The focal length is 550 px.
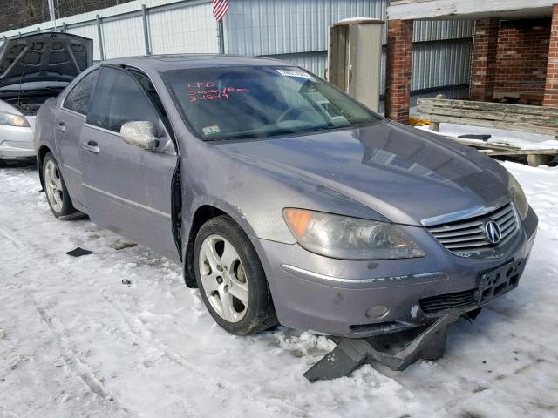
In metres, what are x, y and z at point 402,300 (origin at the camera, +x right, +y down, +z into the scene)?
(0.56, 0.42, 2.53)

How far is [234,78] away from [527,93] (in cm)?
1059

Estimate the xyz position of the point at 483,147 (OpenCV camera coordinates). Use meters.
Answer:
(2.95, -0.89, 8.00)

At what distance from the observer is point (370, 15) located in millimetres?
12109

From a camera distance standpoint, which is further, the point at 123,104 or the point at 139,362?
the point at 123,104

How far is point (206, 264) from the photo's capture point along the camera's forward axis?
10.6 ft

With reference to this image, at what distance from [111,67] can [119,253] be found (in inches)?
58.6

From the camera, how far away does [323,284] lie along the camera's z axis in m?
2.53

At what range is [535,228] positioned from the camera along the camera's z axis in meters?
3.24

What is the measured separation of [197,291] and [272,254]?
48.8 inches

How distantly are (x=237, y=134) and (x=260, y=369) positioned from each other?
1.40m

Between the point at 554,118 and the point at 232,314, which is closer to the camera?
the point at 232,314

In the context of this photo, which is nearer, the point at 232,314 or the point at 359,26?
the point at 232,314

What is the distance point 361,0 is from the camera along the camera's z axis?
11.9 metres

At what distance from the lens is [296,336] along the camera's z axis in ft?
10.3

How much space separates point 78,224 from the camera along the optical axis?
5.34 meters

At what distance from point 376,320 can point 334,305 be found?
0.70 feet

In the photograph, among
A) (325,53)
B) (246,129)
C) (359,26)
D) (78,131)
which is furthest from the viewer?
(325,53)

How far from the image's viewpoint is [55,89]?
28.8 ft

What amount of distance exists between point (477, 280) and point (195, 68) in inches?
92.7

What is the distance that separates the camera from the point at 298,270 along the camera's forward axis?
8.49 feet

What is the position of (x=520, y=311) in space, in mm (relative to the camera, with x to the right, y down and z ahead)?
(1478, 626, 3381)

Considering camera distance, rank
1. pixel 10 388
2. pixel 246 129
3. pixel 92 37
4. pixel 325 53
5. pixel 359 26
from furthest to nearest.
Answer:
pixel 92 37
pixel 325 53
pixel 359 26
pixel 246 129
pixel 10 388
